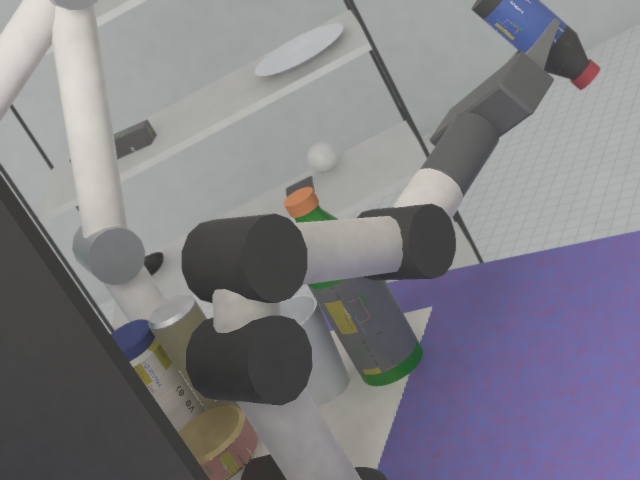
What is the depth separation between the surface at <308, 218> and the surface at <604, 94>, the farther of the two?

around 101.5 inches

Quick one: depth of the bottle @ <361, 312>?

around 41.1 inches

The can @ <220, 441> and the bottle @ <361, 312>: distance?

around 7.2 inches

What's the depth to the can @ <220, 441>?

around 42.1 inches

